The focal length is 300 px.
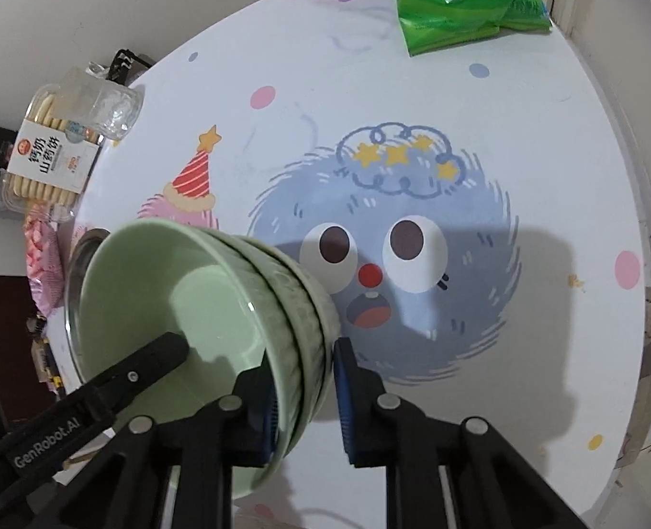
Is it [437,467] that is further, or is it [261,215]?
[261,215]

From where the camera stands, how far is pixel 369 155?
0.181 meters

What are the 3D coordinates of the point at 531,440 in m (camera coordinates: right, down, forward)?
(0.136, 0.112, 0.130)

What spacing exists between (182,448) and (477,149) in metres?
0.202

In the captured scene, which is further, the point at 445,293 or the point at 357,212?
the point at 357,212

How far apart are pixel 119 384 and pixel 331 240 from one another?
0.479 ft

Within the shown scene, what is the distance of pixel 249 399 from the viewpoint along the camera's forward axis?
0.254 feet

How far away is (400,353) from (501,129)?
0.156 meters

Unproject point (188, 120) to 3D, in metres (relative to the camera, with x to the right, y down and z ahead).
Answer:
(-0.137, -0.148, 0.251)

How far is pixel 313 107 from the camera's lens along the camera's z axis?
0.650 feet

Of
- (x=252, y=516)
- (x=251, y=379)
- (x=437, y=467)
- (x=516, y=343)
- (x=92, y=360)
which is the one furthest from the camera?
(x=252, y=516)

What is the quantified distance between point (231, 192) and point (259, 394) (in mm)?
180

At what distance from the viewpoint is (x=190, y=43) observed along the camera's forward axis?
0.271m

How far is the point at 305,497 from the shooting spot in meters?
0.184

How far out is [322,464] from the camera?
0.593 ft

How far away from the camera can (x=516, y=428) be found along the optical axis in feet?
0.444

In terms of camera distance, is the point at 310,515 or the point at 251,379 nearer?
the point at 251,379

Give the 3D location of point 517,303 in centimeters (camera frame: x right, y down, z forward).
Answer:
(11.2, 2.1, 14.4)

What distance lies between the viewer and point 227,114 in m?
0.230

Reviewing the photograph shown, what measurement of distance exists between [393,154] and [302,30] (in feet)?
0.529

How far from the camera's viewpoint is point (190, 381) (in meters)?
0.143

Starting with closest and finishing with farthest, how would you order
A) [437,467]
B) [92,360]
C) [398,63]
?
[437,467] → [92,360] → [398,63]

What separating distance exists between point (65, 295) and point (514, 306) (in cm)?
42.6
